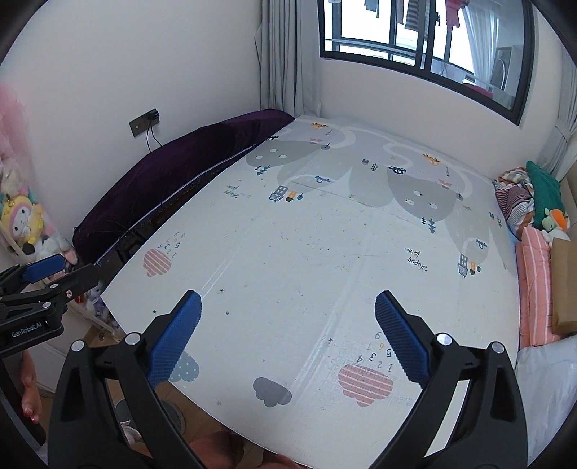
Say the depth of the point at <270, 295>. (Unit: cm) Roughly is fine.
63 cm
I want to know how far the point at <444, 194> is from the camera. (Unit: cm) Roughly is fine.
91 cm
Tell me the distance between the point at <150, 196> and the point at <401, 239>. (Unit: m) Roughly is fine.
1.03 m
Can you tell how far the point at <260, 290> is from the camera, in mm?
640 mm
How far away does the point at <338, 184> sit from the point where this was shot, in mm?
945 mm
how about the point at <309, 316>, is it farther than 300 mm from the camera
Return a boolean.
true
